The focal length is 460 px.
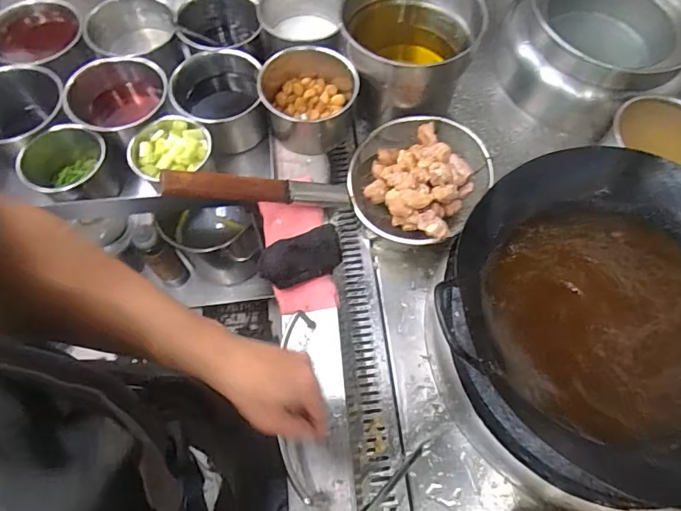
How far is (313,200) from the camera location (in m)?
0.715

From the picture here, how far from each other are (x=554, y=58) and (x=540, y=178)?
402 millimetres

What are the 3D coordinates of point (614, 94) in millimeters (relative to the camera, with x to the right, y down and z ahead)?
(501, -295, 808)

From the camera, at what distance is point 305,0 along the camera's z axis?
32.47 inches

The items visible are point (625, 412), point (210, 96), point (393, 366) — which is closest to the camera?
point (625, 412)

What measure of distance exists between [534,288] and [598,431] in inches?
7.11

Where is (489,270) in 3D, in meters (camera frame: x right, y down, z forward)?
(0.194, 0.019, 0.592)

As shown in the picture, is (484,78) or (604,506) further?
(484,78)

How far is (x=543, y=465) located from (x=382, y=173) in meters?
0.465

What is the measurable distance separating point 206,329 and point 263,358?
0.058 meters

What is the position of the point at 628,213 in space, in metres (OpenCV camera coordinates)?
(0.413, -0.060, 0.640)

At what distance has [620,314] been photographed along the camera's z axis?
0.590m

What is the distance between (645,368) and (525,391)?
16.7cm

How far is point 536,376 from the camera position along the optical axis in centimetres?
54.9

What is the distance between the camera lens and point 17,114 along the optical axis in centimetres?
76.6

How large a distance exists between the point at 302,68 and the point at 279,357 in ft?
1.726

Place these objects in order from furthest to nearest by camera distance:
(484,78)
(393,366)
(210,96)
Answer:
(484,78) → (210,96) → (393,366)

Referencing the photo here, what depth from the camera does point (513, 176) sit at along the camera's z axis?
1.959 ft

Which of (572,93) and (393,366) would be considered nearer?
(393,366)

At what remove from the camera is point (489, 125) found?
88.6 cm

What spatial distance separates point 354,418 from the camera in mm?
680

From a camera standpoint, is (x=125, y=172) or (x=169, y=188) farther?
(x=125, y=172)

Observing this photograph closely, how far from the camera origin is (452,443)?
66.3 centimetres
